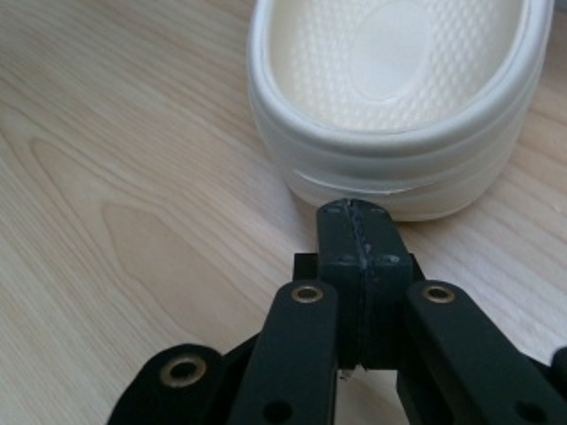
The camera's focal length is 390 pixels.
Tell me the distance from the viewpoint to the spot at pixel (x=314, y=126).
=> approx. 8.9 centimeters
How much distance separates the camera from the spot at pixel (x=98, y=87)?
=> approx. 19.4 centimeters
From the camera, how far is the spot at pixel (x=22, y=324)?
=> approx. 15.1 centimeters
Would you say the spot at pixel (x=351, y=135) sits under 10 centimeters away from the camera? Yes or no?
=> yes
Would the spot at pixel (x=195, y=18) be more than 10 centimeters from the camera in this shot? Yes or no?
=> yes
